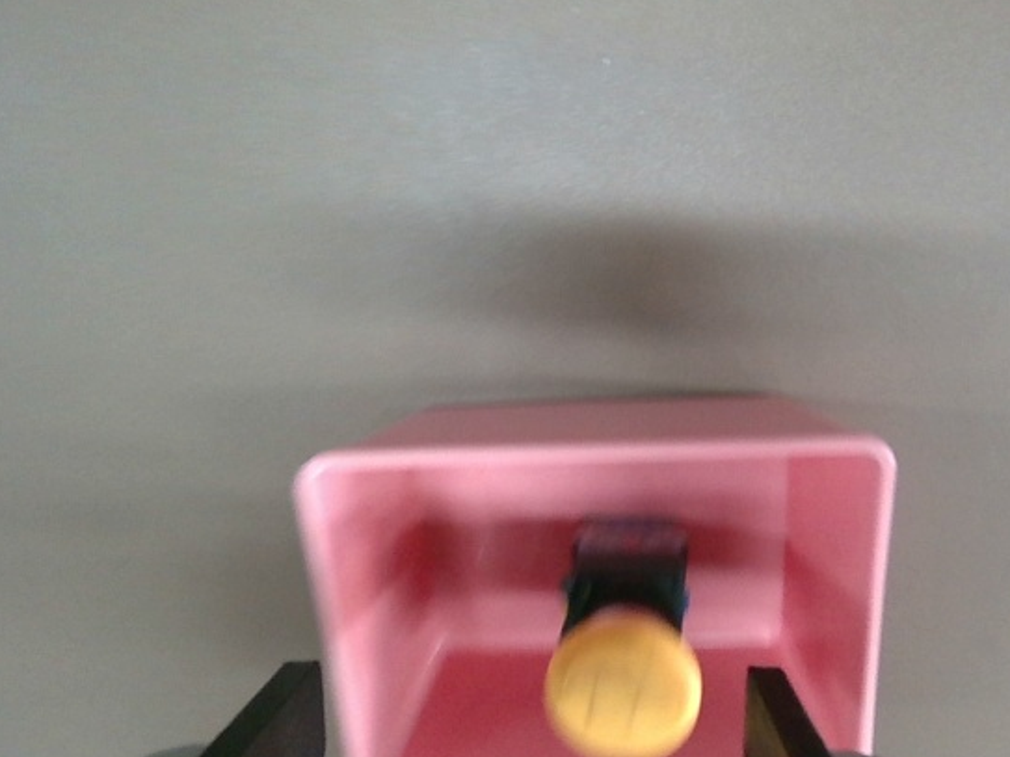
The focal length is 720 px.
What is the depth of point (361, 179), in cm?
22.4
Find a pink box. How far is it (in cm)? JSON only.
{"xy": [438, 523], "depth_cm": 25.5}
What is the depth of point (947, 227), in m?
0.224
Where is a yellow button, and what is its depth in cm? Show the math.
Location: (624, 685)
Endpoints: (545, 690), (700, 690)
Span in the image = 700 - 545 = 155 px
Actual span ≈ 3.9 cm
Depth = focal length * actual span / span in the image = 720 * 3.9 / 155 = 18.1 cm
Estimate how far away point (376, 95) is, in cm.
21.7
